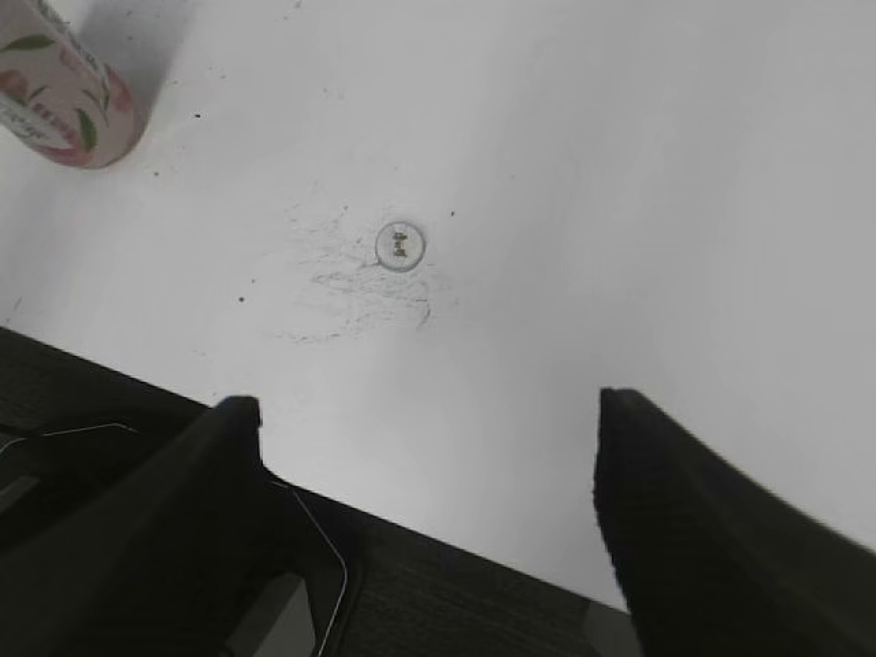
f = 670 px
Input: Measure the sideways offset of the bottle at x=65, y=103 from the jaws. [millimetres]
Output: Approximately 176 mm left.
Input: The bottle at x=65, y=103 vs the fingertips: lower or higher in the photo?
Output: In the photo, the bottle at x=65, y=103 appears higher than the fingertips.
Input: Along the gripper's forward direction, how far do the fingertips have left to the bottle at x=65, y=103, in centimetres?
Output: That'd be 24.7 cm.
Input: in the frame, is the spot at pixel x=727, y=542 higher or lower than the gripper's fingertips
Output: The spot at pixel x=727, y=542 is lower in the frame.
